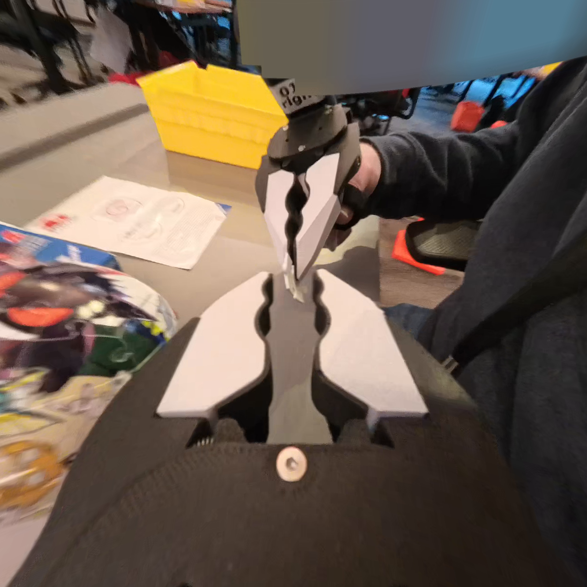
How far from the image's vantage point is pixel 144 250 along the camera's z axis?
0.305 meters

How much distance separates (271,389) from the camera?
7.9cm

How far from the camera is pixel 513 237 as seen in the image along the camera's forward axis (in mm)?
168

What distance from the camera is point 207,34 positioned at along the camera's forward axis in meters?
3.240

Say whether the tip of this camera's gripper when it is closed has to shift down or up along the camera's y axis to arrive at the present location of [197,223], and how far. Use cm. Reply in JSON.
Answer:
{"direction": "up", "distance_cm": 9.0}

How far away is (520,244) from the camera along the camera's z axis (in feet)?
0.534

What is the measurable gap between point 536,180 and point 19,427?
292 millimetres

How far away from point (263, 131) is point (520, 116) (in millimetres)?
341

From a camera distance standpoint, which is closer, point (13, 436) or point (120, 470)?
point (120, 470)

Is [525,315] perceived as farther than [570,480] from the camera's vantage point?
Yes

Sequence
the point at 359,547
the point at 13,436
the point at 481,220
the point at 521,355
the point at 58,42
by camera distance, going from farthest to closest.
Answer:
1. the point at 58,42
2. the point at 481,220
3. the point at 521,355
4. the point at 13,436
5. the point at 359,547

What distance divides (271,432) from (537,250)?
0.731 ft

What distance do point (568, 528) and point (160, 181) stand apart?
0.535 m

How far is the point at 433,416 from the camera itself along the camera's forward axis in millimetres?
61

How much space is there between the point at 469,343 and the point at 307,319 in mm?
149

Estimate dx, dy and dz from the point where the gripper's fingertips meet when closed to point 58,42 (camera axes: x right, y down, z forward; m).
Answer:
(-1.724, -1.830, 1.664)

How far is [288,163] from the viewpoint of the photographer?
0.210m

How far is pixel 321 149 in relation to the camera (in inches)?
7.81

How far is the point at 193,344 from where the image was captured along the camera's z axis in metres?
0.082

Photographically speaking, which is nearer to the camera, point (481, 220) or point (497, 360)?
point (497, 360)

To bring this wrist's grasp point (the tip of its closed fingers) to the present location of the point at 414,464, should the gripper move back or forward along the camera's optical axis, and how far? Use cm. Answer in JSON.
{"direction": "back", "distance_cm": 9.4}

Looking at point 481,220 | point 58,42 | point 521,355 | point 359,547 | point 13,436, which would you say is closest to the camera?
point 359,547

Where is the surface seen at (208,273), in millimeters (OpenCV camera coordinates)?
(-103, -24, 296)

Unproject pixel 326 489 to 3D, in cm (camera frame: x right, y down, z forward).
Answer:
(0.6, 3.6, 4.5)

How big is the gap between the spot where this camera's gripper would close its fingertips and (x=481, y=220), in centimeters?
29.9

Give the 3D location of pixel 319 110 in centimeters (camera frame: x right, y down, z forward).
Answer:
(2.3, -16.0, 21.5)

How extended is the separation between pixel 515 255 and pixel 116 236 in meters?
0.405
